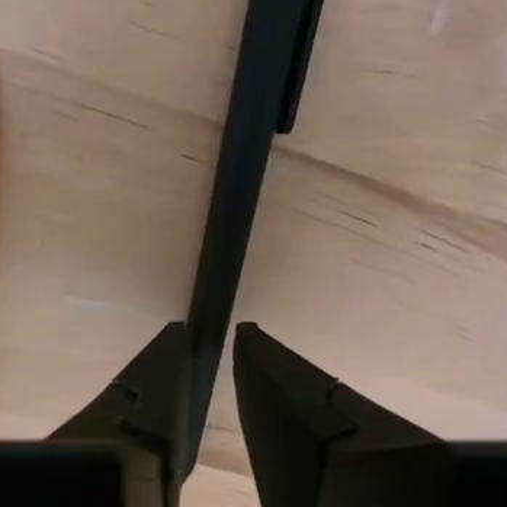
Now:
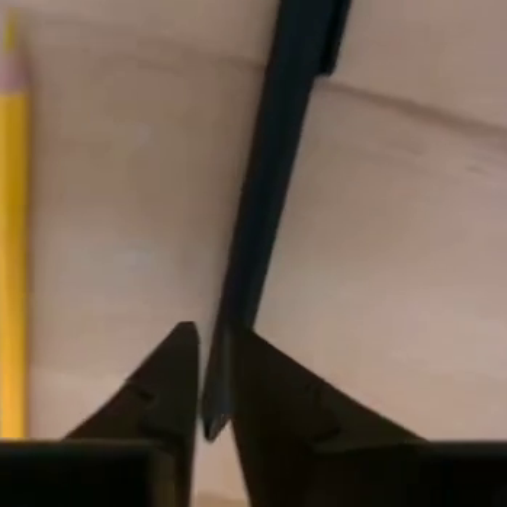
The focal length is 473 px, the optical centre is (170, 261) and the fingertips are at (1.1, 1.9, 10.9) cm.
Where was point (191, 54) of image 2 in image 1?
[153, 110]
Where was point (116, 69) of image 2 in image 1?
[83, 118]
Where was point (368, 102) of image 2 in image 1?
[324, 171]
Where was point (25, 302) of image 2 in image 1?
out of view
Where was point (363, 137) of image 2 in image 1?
[319, 205]
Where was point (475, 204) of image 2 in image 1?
[422, 278]
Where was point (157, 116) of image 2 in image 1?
[119, 168]
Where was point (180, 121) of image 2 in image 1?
[141, 174]
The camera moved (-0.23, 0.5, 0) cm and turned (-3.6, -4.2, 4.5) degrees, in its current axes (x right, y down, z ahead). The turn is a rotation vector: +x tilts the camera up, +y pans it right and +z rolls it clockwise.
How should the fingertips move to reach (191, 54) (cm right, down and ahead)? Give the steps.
In image 1: (153, 110)
Lens distortion: small
With the camera's turn undone = (153, 110) rotated by (3.6, 4.2, -4.5) degrees = (174, 77)
Shift in y = 77 − 54 = 23 px
Pixels from centre = 77 − 261 = -184 px
Depth = (focal length × move down − pixels from centre × move ahead) / shift = (473 × 0.5 − (-184) × 0) / 23 = (236.5 − 0) / 23 = 236.5 / 23 = 10.3 cm
Right of the camera = (x − centre x) × depth / focal length = (191 − 170) × 10.3 / 473 = 0.5 cm
Down from the camera = (y − centre y) × depth / focal length = (54 − 261) × 10.3 / 473 = -4.5 cm
From the fingertips = (right, down, depth) − fingertips = (0.5, -4.5, 10.3) − (1.1, 1.9, 10.9) = (-0.6, -6.4, -0.6) cm
Between the fingers? no
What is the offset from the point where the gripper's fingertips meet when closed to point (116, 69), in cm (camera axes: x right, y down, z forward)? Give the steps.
In image 1: (83, 118)
Lens distortion: small
With the camera's turn undone = (83, 118) rotated by (3.6, 4.2, -4.5) degrees = (105, 93)
Shift in y = 93 − 69 = 24 px
Pixels from centre = 93 − 261 = -168 px
Depth = (focal length × move down − pixels from centre × move ahead) / shift = (473 × 0.5 − (-168) × 0) / 24 = (236.5 − 0) / 24 = 236.5 / 24 = 9.9 cm
Right of the camera = (x − centre x) × depth / focal length = (116 − 170) × 9.9 / 473 = -1.1 cm
Down from the camera = (y − centre y) × depth / focal length = (69 − 261) × 9.9 / 473 = -4.0 cm
From the fingertips = (right, down, depth) − fingertips = (-1.1, -4.0, 9.9) − (1.1, 1.9, 10.9) = (-2.2, -5.9, -1.0) cm
Between the fingers? no
